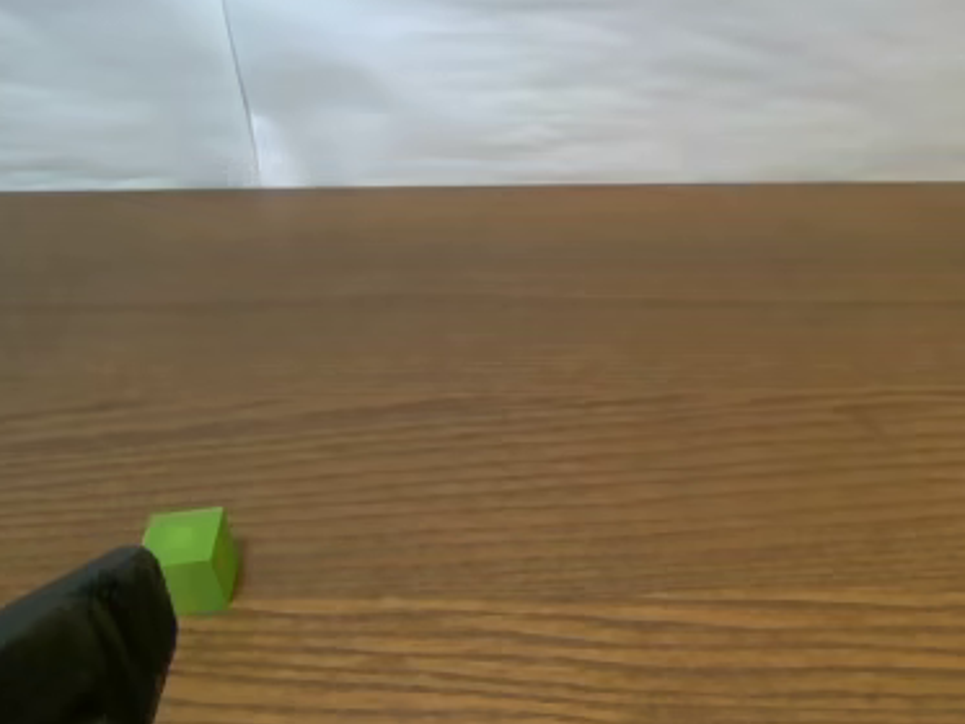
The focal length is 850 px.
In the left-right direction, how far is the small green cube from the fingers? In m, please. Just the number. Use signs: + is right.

-0.15

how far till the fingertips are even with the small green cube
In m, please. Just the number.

0.13

